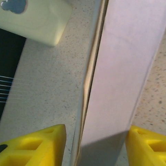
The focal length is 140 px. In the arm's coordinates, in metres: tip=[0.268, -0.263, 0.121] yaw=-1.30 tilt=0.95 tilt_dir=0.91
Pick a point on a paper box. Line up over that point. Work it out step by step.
Paper box: pixel (121, 79)
Where the gripper would land: (95, 132)
Gap right in the image ≈ 0.029 m
Gap up in the image ≈ 0.029 m
Image right, in the arm's axes = (cos(yaw), sin(yaw)) = (cos(-1.30), sin(-1.30)) = (0.267, -0.964)
Image up, in the arm's axes = (-sin(yaw), cos(yaw)) = (0.964, 0.267)
Move = gap right × image right + gap up × image up = 0.029 × (0.267, -0.964) + 0.029 × (0.964, 0.267) = (0.036, -0.020) m
New position = tip + move = (0.268, -0.263) + (0.036, -0.020) = (0.304, -0.283) m
Distance to move = √(0.036² + (-0.020)²) = 0.041 m
Lined up before the move (within 0.02 m)? 0.041 ≥ 0.02, so no
